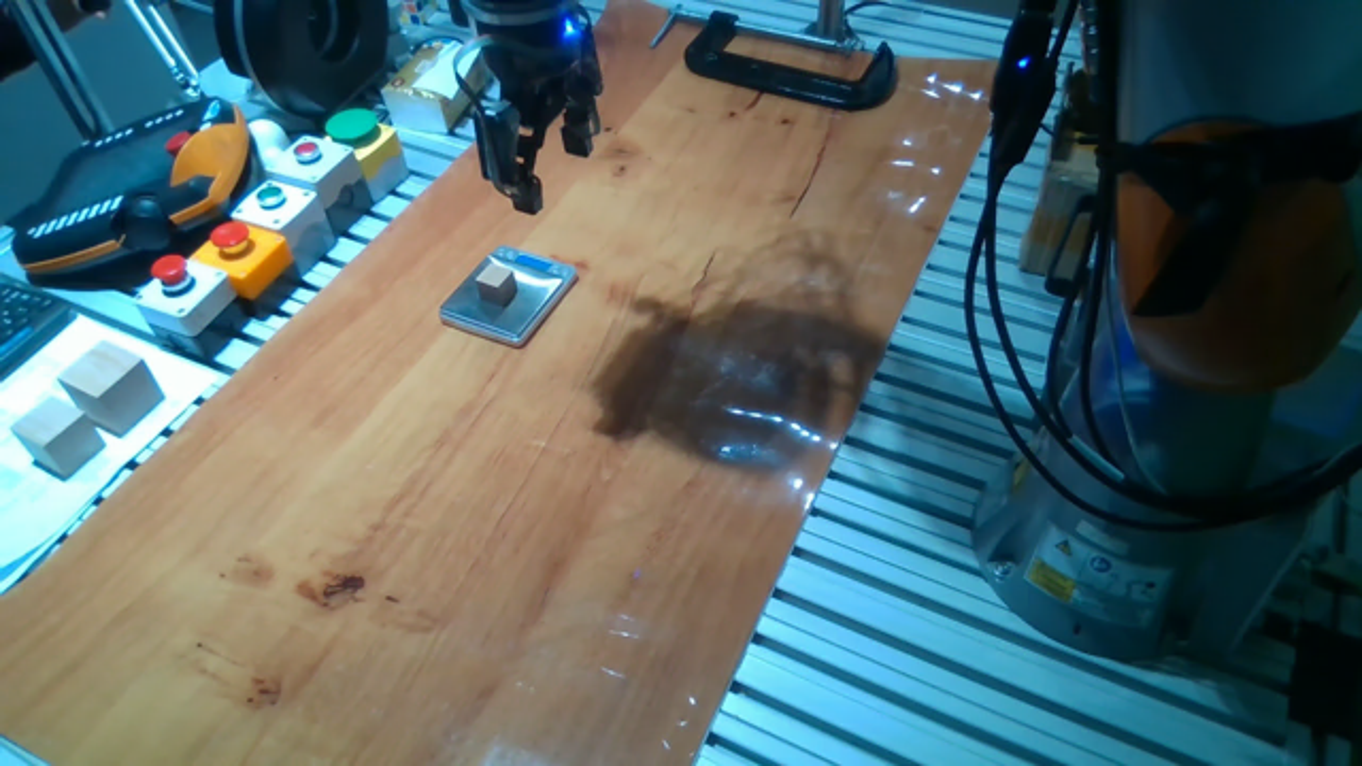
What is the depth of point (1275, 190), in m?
0.463
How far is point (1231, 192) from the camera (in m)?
0.471
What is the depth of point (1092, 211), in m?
0.543
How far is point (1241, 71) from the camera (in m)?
0.454
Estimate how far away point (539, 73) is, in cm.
72.8
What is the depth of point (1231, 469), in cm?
65.1
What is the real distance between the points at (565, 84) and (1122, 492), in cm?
51.3
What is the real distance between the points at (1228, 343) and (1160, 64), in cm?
14.3
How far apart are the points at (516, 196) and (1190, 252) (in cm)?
50.3
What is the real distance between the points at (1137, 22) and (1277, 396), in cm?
20.4
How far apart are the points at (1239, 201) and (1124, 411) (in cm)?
23.1
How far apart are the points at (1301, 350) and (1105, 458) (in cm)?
19.6
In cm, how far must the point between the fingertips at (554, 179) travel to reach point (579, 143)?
4.4
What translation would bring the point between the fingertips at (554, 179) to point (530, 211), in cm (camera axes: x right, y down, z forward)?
-1.5, 3.3, -3.1
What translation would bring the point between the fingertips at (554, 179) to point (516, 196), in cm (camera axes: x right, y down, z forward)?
-2.5, 2.4, -4.7
